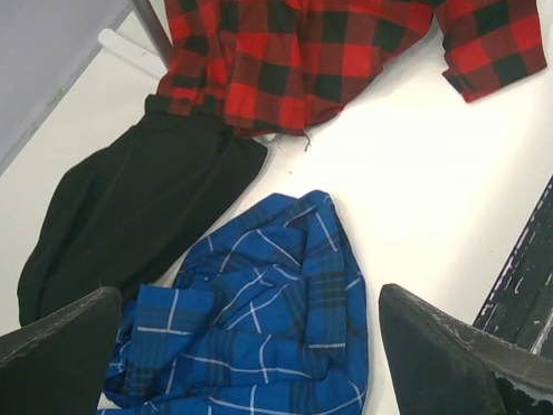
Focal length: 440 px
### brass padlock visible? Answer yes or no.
no

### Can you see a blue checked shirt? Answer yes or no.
yes

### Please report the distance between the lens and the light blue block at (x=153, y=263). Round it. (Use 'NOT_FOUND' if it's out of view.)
NOT_FOUND

